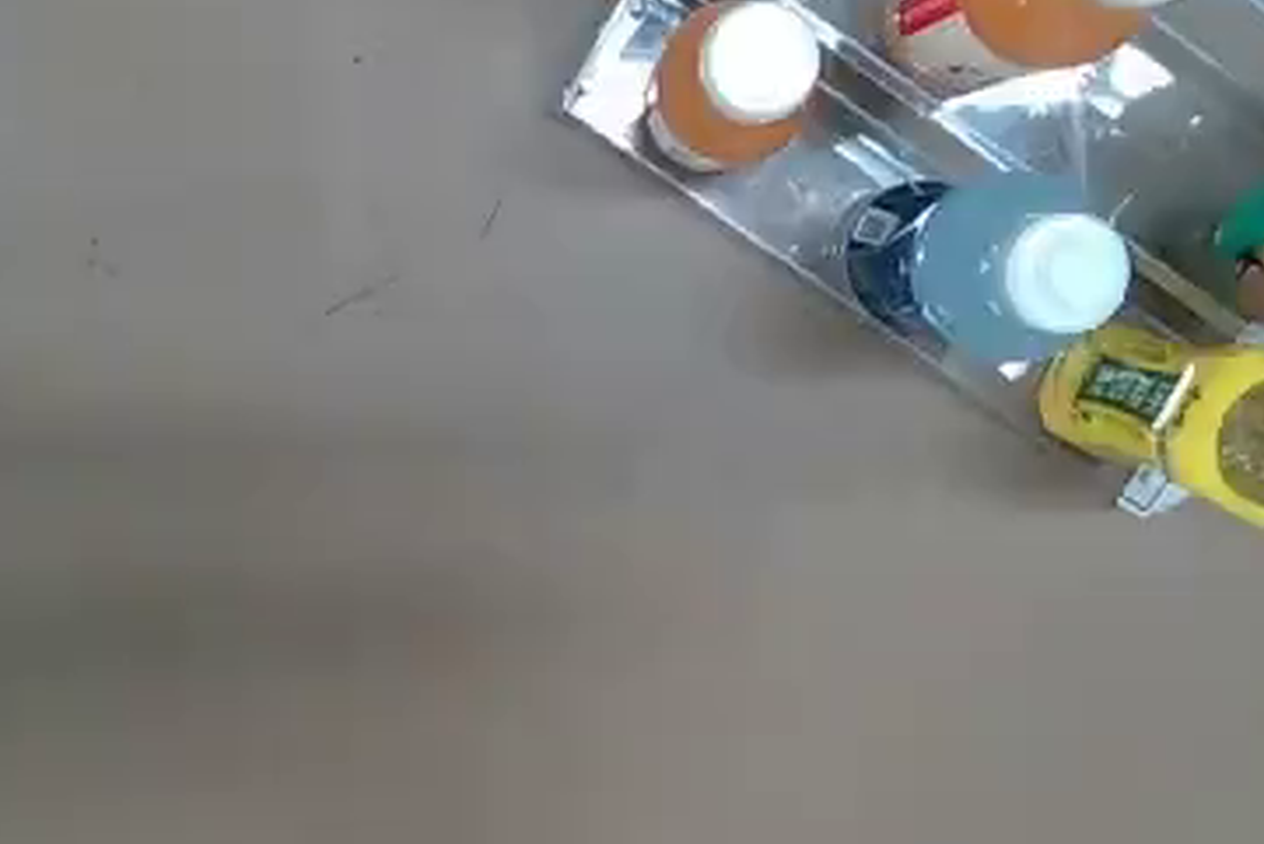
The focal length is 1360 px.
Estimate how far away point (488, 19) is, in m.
0.648
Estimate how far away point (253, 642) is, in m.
0.687
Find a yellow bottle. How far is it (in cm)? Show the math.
Location: (1258, 436)
Edge pixels: (1188, 488), (1249, 346)
Apparent size = sqrt((1249 - 1188)**2 + (488 - 346)**2) = 155 px
Actual size ~ 5.9 cm
Distance from the camera = focal length * actual size / apparent size = 1360 * 5.9 / 155 = 51.8 cm
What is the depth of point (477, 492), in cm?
67.8
